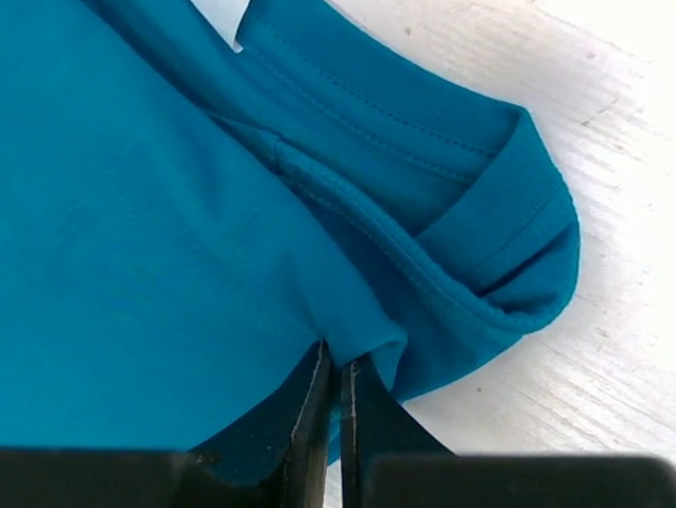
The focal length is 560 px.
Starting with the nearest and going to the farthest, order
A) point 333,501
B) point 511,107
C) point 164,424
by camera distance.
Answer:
point 333,501 → point 511,107 → point 164,424

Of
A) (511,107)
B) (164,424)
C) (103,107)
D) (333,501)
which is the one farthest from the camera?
(164,424)

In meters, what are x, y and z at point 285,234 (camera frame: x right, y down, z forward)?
(-0.013, -0.005, 0.148)

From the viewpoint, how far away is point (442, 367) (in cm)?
15.1

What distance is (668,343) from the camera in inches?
5.55

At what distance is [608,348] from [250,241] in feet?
0.331

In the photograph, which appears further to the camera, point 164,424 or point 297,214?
point 164,424

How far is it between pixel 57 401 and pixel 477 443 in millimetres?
145

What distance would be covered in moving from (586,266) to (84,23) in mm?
152

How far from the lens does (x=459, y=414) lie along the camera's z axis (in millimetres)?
162

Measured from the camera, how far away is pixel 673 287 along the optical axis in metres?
0.138

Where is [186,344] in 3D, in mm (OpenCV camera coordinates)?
(-47, 28, 175)

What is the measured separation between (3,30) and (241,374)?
0.405ft

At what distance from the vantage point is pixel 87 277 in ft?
0.592

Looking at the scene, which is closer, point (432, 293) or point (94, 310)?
point (432, 293)

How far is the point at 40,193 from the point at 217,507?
0.546ft

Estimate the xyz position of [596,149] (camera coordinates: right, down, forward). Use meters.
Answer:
(0.064, -0.026, 0.137)

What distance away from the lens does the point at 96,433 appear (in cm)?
19.7

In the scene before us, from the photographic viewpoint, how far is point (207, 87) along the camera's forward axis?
15.9cm

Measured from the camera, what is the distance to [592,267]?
5.62 inches

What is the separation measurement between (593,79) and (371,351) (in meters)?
0.085

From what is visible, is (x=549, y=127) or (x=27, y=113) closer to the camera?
(x=549, y=127)

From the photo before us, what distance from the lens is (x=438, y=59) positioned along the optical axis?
0.471 ft
